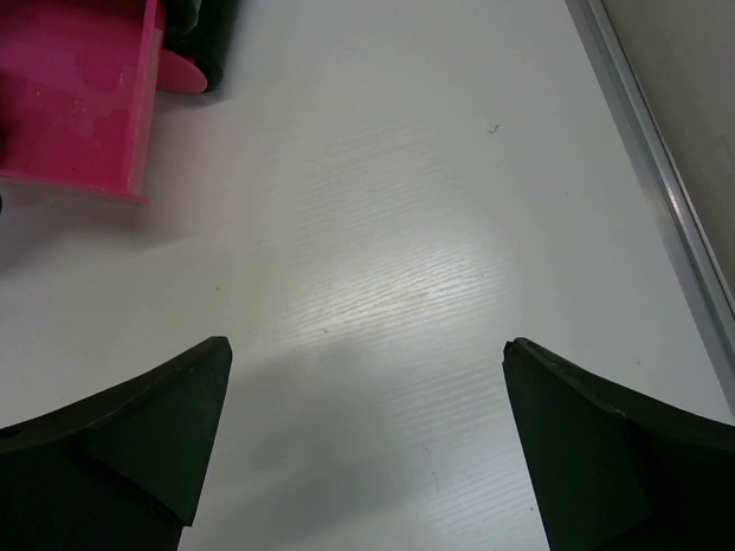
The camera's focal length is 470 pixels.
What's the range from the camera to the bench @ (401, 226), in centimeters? 32.4 centimeters.
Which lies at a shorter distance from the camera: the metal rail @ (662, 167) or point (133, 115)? point (133, 115)
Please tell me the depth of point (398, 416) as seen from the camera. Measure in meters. 0.305 meters.
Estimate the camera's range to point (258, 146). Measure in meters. Approximately 0.325 meters.
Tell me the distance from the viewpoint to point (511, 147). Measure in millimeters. Its depth is about 338 millimeters.
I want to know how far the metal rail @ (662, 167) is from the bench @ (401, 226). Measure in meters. 0.212 meters
